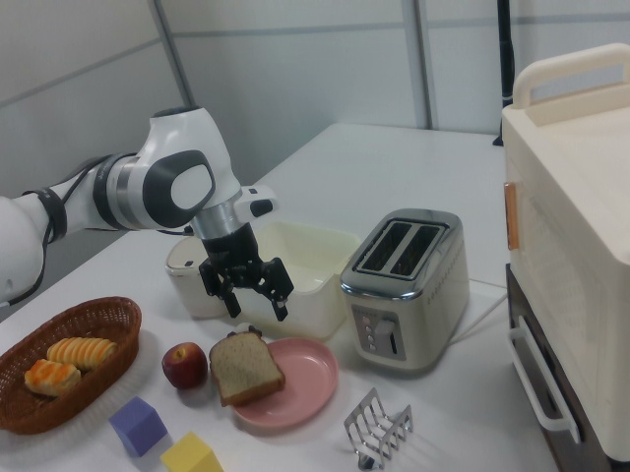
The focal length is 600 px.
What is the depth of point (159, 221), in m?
0.727
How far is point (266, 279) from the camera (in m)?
0.912
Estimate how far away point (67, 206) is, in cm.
73.7
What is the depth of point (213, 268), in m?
0.929
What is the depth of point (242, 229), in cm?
86.3
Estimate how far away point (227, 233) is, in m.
0.849
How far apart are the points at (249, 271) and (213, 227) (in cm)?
9.8
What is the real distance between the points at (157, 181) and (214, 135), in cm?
12.0
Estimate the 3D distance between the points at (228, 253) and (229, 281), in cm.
6.9
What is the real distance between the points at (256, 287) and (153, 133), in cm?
27.2
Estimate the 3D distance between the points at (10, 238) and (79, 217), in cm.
20.9
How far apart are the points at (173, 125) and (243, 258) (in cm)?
21.6
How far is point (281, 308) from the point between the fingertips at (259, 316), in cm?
5.9
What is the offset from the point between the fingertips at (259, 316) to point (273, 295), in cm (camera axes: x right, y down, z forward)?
2.6, -3.8, -5.7
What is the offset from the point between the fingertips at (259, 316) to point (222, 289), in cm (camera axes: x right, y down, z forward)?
-5.4, -4.4, -2.3
